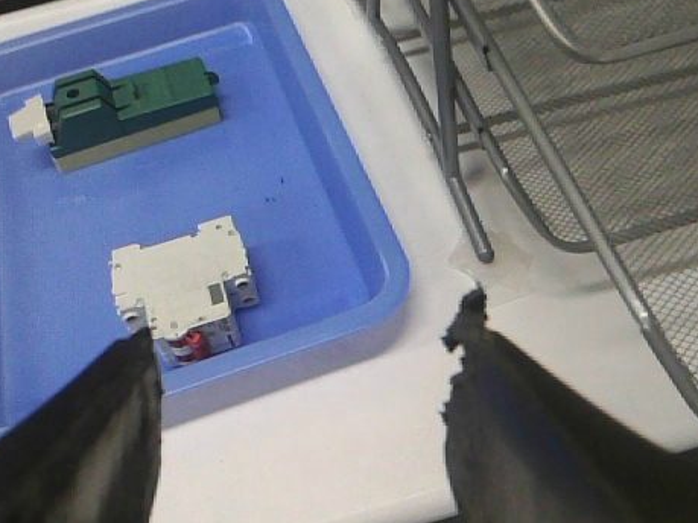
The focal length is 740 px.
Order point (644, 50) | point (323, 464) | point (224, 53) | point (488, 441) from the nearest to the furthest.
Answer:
point (488, 441) → point (644, 50) → point (323, 464) → point (224, 53)

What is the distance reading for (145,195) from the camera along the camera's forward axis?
491 millimetres

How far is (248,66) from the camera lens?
0.552 meters

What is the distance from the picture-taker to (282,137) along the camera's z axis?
0.509 metres

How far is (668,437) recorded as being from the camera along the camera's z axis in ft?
1.269

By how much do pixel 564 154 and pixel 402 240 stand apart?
119mm

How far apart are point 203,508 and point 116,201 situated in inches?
8.40

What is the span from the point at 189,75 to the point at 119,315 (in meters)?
0.177

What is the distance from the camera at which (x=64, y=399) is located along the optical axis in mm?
92

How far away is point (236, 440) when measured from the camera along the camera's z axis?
0.396 metres

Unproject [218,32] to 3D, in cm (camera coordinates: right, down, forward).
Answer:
(-10.3, -18.1, 57.4)

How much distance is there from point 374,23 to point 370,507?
0.341 meters

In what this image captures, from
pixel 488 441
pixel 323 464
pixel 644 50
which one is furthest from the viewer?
pixel 323 464

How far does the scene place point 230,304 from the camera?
423 mm

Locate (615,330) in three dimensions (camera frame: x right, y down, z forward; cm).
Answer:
(14.3, 3.7, 41.9)

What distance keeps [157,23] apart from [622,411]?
0.419 m

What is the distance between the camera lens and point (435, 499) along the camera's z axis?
0.375 meters

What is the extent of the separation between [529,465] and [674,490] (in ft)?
0.063

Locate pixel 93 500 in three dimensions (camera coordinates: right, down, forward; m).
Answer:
(-0.030, 0.028, 0.088)

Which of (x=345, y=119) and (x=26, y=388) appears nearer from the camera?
(x=26, y=388)

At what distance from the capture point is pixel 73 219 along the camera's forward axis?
1.590ft

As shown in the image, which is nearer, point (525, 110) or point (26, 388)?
point (525, 110)
